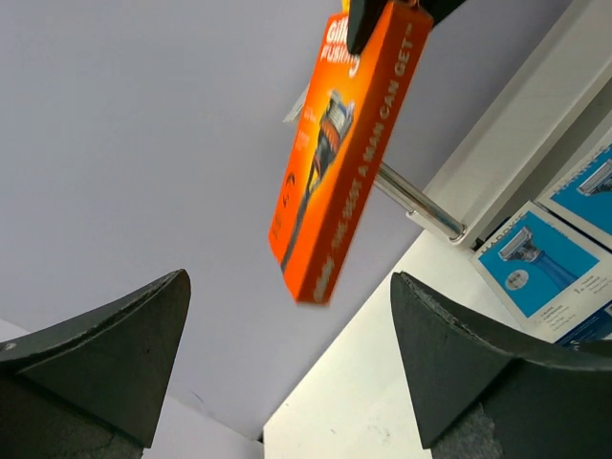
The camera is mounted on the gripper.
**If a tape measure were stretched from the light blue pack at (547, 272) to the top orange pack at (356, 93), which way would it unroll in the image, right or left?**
Left

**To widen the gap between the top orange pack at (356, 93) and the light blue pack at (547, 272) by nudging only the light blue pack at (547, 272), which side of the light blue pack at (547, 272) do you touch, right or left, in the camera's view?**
Left

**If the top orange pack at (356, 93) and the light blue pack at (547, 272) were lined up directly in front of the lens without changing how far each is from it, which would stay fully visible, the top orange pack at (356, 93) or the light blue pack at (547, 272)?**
The top orange pack

